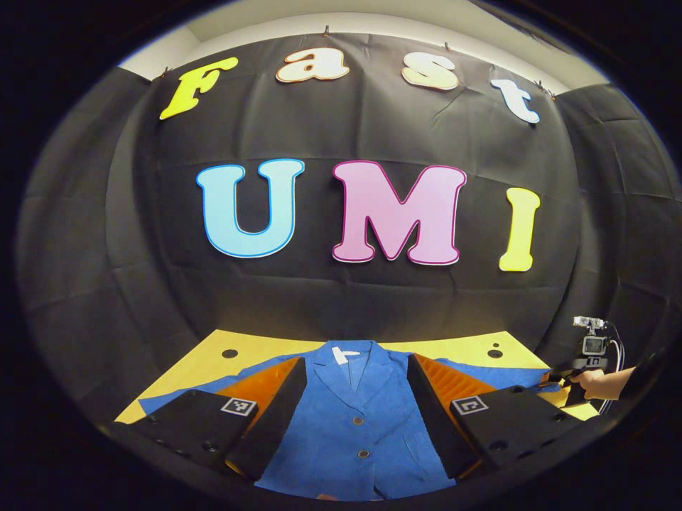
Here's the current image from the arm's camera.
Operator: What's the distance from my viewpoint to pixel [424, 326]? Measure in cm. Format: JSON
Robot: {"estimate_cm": 66.5}
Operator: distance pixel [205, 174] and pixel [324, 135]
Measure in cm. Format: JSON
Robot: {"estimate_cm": 37.3}
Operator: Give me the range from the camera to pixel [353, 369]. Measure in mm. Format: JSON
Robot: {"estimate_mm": 540}
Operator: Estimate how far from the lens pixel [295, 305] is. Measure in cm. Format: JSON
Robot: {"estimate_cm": 67.4}
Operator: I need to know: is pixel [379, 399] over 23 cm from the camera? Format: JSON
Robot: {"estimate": true}
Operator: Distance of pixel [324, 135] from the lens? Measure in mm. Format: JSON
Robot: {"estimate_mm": 522}
